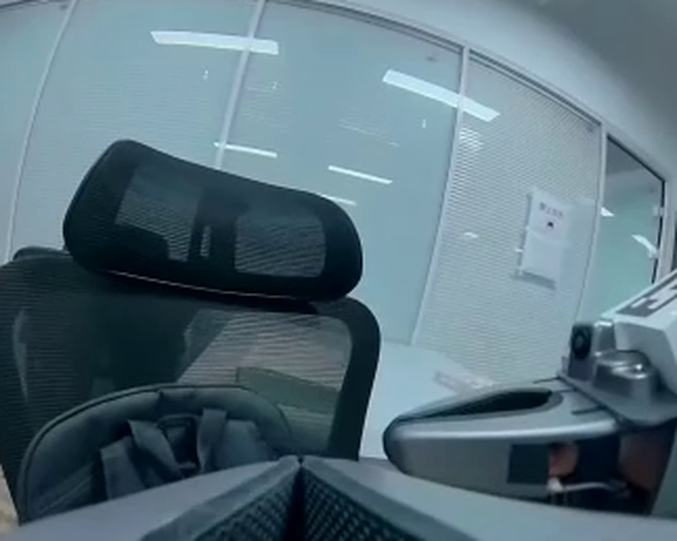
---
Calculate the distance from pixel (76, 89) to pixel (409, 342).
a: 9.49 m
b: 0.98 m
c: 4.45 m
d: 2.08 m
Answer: d
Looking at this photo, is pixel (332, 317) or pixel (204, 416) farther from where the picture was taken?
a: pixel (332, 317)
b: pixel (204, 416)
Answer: a
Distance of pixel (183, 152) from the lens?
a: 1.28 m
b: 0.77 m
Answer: a
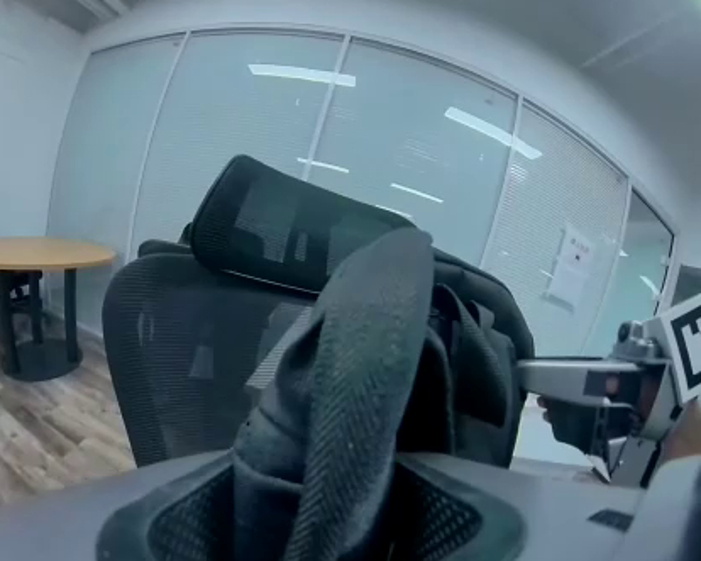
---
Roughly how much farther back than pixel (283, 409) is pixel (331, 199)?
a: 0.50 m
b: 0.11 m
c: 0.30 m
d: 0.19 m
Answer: c
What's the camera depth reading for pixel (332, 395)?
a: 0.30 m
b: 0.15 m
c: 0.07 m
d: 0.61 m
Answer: c
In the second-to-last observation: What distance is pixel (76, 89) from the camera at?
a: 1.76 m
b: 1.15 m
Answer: b
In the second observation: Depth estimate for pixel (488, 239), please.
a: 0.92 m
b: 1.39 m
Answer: b
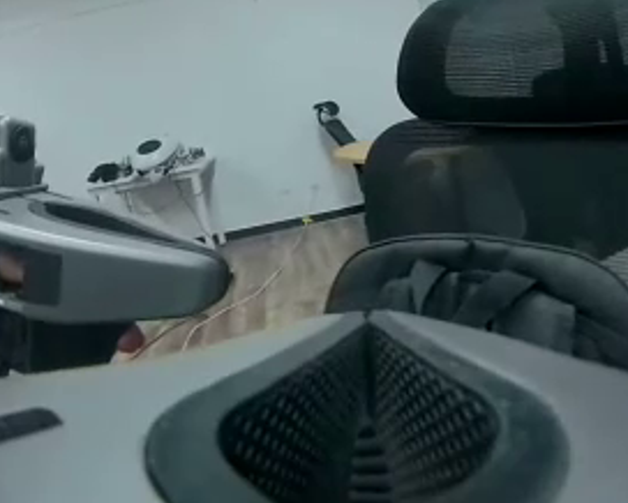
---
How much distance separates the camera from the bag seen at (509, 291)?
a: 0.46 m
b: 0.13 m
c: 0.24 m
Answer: c
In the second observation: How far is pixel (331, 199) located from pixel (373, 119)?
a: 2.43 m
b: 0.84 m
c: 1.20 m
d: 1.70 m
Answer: c
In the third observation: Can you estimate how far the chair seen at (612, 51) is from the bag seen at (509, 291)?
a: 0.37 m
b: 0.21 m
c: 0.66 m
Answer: b
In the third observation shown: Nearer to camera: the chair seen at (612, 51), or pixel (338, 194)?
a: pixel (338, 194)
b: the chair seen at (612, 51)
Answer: b
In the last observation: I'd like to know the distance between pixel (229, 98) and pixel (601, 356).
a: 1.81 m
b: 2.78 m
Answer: b
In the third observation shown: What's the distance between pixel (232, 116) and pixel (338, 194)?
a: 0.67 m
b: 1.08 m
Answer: b
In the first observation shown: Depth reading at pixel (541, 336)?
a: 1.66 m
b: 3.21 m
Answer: a
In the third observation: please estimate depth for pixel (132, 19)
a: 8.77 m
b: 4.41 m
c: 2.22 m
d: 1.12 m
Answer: c
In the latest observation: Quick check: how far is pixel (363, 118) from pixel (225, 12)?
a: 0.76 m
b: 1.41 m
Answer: b
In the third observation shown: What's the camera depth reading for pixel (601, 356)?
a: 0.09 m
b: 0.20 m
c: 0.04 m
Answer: b
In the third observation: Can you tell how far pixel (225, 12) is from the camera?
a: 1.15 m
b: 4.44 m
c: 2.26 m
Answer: c
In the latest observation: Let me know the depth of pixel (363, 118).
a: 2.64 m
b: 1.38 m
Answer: a
